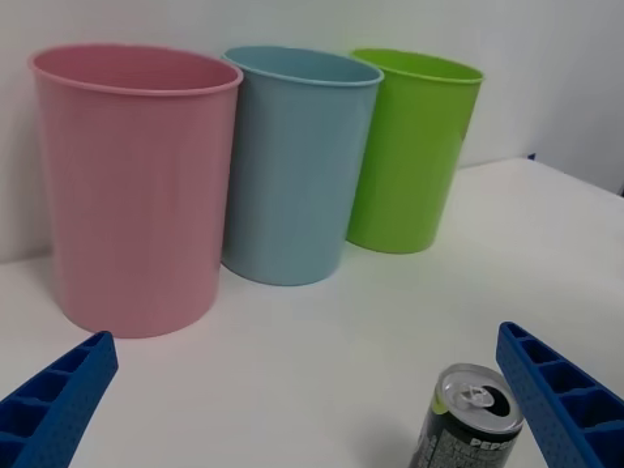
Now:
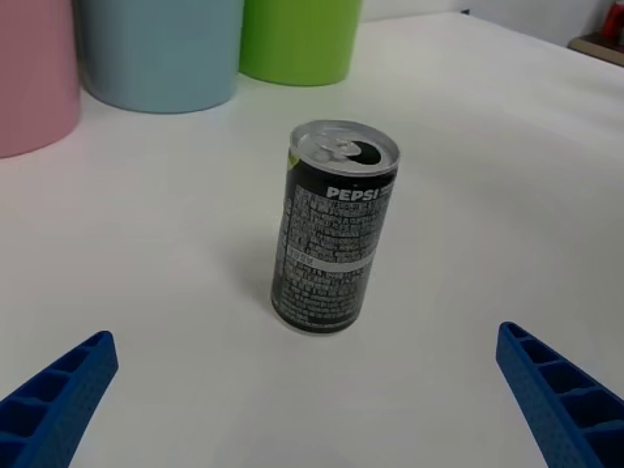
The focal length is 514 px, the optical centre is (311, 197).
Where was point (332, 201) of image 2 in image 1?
[474, 448]
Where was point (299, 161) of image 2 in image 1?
[447, 412]
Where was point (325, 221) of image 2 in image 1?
[466, 461]
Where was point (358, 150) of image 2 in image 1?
[491, 400]
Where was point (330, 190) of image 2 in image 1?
[474, 440]
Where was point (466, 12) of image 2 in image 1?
[533, 157]
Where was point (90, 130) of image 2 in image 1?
[227, 303]
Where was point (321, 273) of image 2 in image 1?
out of view
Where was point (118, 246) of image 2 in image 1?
[268, 434]
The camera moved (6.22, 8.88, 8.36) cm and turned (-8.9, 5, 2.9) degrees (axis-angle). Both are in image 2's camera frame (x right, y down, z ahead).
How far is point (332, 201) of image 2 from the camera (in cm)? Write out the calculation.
Same point in image 1: (474, 448)
Lens distortion: small
With the camera's turn undone = (474, 448) rotated by (8.9, -5, -2.9) degrees = (427, 344)
Parallax in y = 344 - 201 = 143 px
Pixels from centre = 344 - 197 = 147 px
Depth = (focal length × move down - pixels from centre × move ahead) / parallax = (514 × 8.88 - 147 × 8.36) / 143 = (4564.32 - 1228.92) / 143 = 3335.4 / 143 = 23.3 cm
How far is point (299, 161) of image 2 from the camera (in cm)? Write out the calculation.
Same point in image 1: (447, 412)
Lens distortion: small
With the camera's turn undone = (447, 412) rotated by (8.9, -5, -2.9) degrees = (403, 315)
Parallax in y = 315 - 161 = 154 px
Pixels from centre = 315 - 197 = 118 px
Depth = (focal length × move down - pixels from centre × move ahead) / parallax = (514 × 8.88 - 118 × 8.36) / 154 = (4564.32 - 986.48) / 154 = 3577.84 / 154 = 23.2 cm
